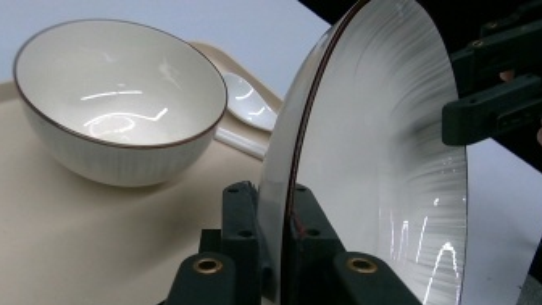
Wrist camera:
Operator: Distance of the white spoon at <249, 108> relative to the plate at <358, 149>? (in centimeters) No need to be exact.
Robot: ~13 cm.
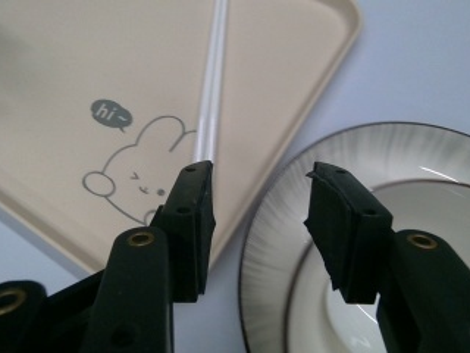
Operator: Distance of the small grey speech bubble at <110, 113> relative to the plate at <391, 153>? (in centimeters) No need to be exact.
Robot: ~18 cm.
